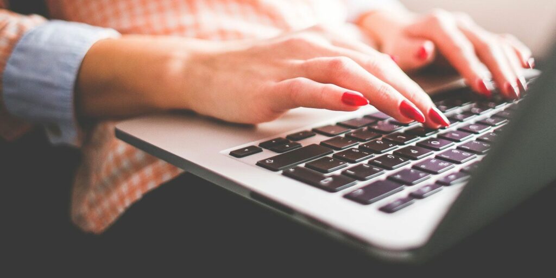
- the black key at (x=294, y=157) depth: 293 mm.
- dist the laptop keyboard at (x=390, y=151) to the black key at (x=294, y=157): 53 mm.
